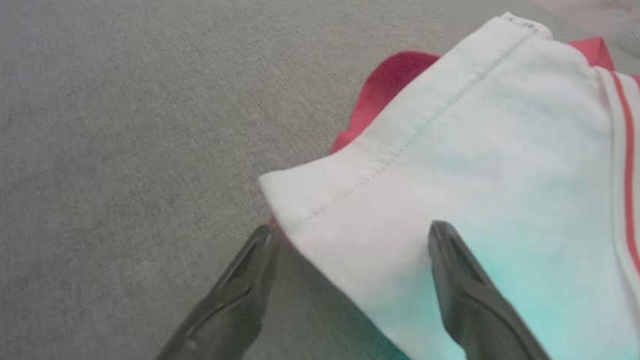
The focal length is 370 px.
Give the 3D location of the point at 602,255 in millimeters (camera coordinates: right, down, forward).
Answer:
(88, 23, 107)

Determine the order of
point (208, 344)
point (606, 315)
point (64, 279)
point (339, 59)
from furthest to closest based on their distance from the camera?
point (339, 59) > point (64, 279) > point (606, 315) > point (208, 344)

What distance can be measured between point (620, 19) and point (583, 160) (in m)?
1.84

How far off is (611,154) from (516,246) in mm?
57

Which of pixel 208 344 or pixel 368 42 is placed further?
pixel 368 42

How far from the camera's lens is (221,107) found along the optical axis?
0.599ft

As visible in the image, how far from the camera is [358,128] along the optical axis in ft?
0.52

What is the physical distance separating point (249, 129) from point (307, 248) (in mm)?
81

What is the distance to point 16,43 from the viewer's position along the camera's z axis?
0.769 ft

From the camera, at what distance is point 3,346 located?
11.9 centimetres

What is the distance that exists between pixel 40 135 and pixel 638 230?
9.68 inches

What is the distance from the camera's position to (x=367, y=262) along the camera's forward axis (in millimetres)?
105

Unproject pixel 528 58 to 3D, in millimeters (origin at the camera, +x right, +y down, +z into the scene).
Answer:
(81, -47, 141)

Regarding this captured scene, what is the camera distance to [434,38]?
240 millimetres

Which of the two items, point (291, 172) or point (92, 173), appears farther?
point (92, 173)

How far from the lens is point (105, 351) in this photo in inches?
4.45

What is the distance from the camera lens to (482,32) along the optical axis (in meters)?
0.15

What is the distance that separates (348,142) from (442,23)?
0.16m

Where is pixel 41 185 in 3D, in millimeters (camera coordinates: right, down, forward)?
(-115, 3, 160)

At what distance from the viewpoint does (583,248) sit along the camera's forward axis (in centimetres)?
10.8

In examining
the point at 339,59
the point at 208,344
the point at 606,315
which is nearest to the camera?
the point at 208,344

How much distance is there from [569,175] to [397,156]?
59mm

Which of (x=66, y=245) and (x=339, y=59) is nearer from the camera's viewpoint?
(x=66, y=245)
